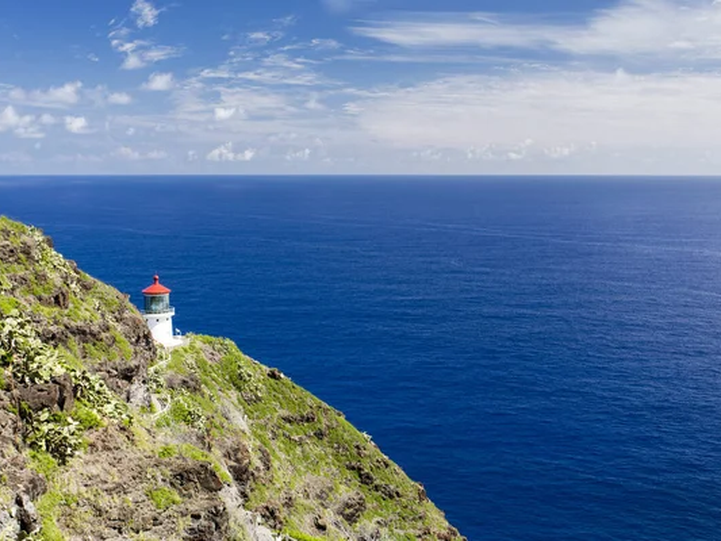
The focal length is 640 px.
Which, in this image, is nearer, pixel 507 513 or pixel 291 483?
pixel 291 483

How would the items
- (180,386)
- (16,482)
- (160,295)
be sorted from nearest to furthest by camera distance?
1. (16,482)
2. (180,386)
3. (160,295)

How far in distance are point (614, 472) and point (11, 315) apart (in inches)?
2852

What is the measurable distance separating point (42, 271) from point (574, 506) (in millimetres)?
62213

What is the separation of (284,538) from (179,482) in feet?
40.6

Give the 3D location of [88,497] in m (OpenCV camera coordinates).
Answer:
(-11.53, 9.61, 27.15)

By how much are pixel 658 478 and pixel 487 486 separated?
2072 centimetres

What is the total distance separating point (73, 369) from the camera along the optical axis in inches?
1265

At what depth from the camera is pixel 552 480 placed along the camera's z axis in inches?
3116

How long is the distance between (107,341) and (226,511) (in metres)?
15.2

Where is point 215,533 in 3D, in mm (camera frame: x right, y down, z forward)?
(-6966, 12664, 30837)

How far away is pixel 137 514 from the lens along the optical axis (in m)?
28.2

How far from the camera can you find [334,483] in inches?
2271

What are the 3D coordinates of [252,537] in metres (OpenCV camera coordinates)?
(-6.06, 14.96, 35.89)

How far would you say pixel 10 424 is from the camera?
26.8 meters

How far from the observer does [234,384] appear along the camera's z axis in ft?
198

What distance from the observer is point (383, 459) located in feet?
212

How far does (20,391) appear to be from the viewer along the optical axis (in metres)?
28.1

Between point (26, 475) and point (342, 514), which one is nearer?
point (26, 475)

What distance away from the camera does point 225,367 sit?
201ft

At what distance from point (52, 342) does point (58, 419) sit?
7921 mm

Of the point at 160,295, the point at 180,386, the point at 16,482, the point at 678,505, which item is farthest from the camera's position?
the point at 678,505

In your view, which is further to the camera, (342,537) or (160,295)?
(160,295)
